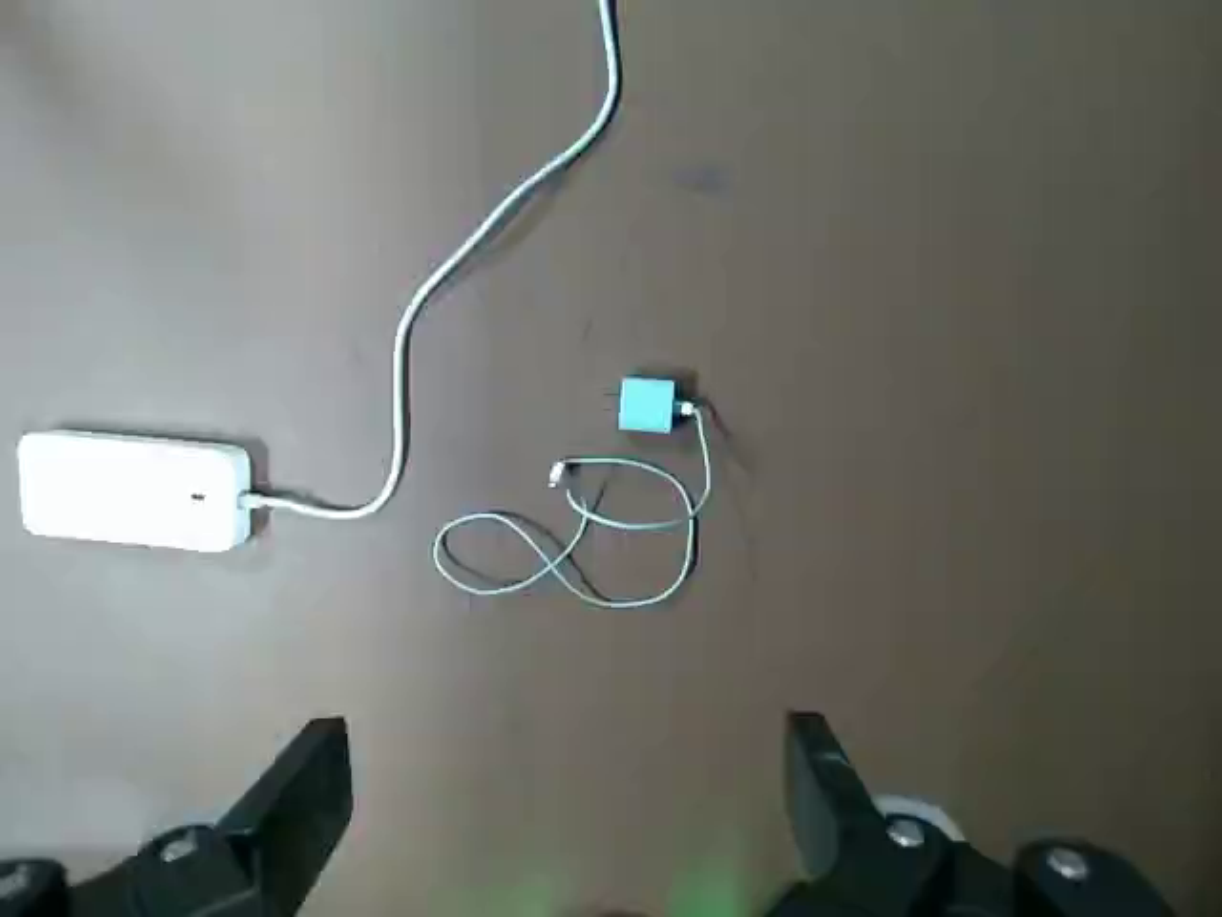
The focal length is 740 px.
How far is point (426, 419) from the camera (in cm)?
62.4
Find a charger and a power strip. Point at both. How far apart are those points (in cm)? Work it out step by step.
Charger: pixel (652, 407), depth: about 59.1 cm
Power strip: pixel (132, 493), depth: about 61.2 cm
Gap in the image plane: about 43.7 cm
Depth gap = 61.2 - 59.1 = 2.1 cm
Straight-line distance = sqrt(gap in the image plane^2 + depth gap^2) = sqrt(43.7^2 + 2.1^2) = 43.8 cm
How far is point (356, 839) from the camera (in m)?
0.694
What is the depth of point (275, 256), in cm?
60.3
